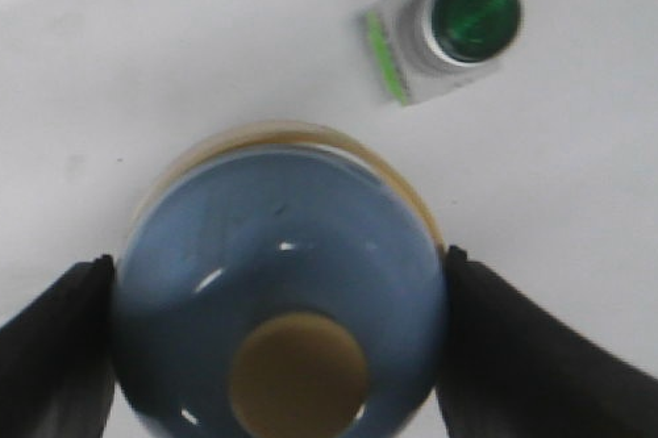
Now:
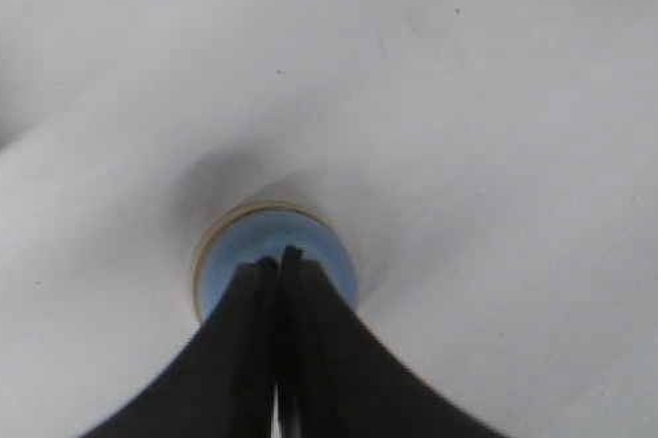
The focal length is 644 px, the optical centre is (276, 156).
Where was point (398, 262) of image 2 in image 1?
out of view
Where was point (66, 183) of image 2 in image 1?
[496, 117]
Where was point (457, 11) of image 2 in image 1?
out of view
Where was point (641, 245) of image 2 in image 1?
out of view
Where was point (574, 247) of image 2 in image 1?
out of view
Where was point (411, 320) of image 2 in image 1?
out of view
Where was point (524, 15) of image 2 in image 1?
out of view
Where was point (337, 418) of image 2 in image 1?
on the gripper
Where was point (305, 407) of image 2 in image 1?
on the gripper
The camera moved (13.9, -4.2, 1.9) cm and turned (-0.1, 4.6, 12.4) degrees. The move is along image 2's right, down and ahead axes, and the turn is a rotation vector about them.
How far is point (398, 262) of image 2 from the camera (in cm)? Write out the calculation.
Same point in image 1: out of view, so can't triangulate
Depth by eye ≈ 25.9 cm
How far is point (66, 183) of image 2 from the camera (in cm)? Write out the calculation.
Same point in image 1: (496, 117)
Lens distortion: small
With the camera's turn undone = (496, 117) rotated by (0.1, -4.6, -12.4) degrees = (427, 77)
Parallax in x = 427 − 66 = 361 px
Pixels from centre = 427 − 276 = 151 px
Depth = (focal length × move right − pixels from centre × move ahead) / parallax = (644 × 13.9 − 151 × 1.9) / 361 = (8951.6 − 286.9) / 361 = 8664.7 / 361 = 24.0 cm
